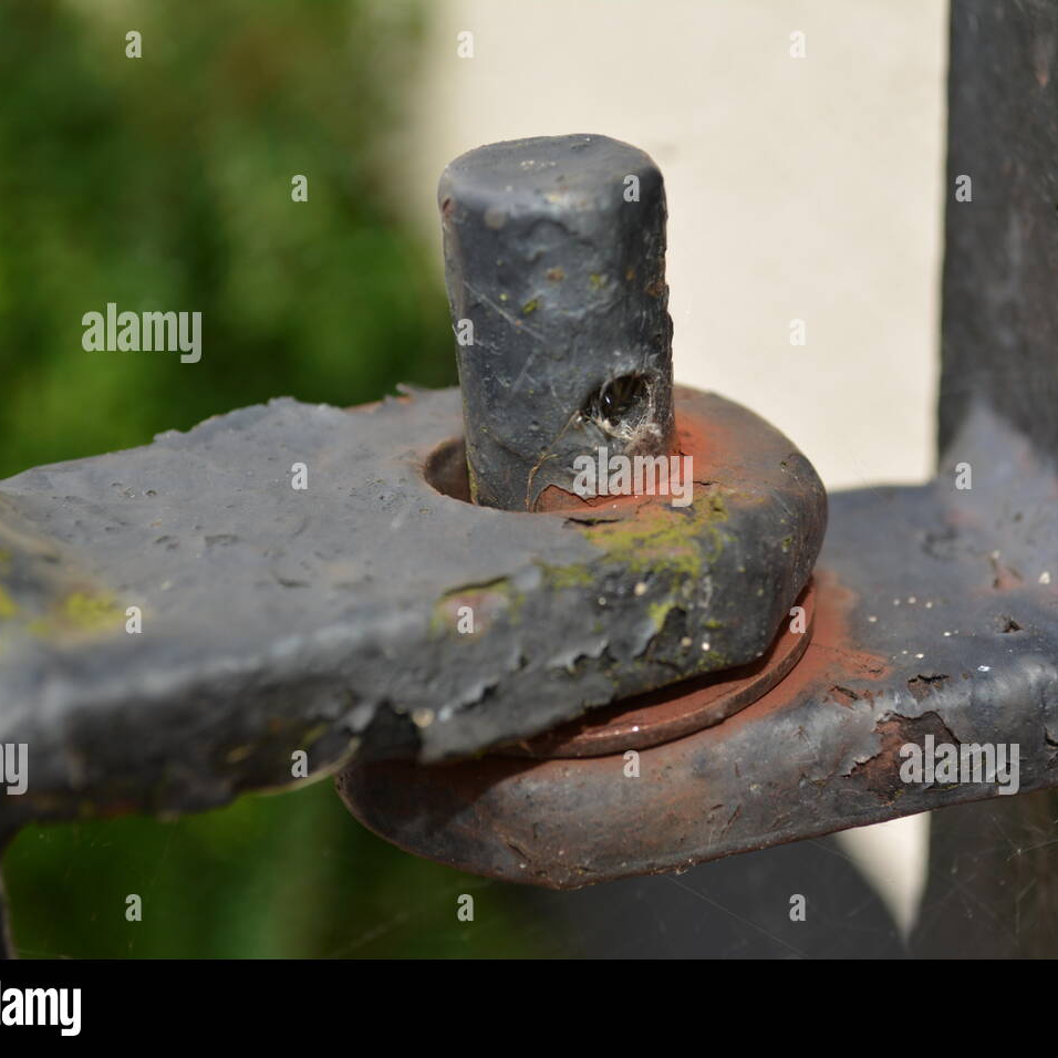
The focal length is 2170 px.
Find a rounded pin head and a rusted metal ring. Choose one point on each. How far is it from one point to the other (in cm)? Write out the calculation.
Rounded pin head: pixel (557, 308), depth ≈ 18.4 cm
Rusted metal ring: pixel (676, 703), depth ≈ 18.9 cm
Difference across the image ≈ 3.5 cm
Depth difference = 18.9 − 18.4 = 0.5 cm
Distance = √(difference across the image² + depth difference²) = √(3.5² + 0.5²) = 3.5 cm
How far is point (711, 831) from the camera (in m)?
0.190
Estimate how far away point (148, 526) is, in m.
0.184
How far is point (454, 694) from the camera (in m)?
0.174
